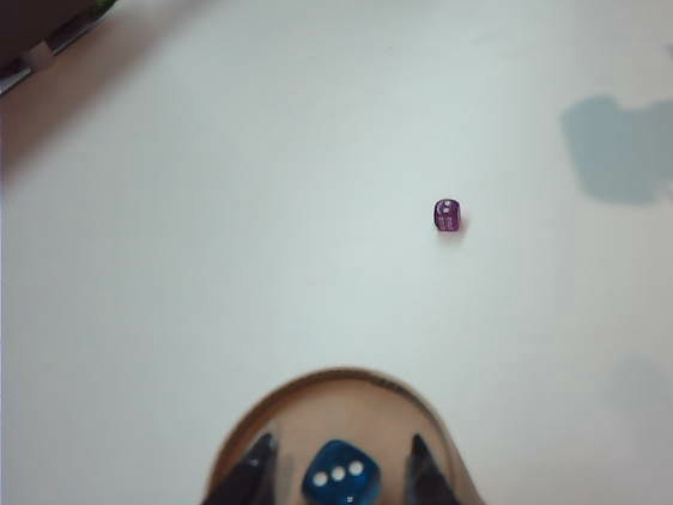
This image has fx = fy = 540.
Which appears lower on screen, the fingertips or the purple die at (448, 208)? the fingertips
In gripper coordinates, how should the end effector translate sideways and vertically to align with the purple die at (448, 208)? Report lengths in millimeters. 35 millimeters right; 36 millimeters down
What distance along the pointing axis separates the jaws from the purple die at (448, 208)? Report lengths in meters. 0.175 meters
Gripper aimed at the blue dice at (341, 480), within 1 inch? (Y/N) Y
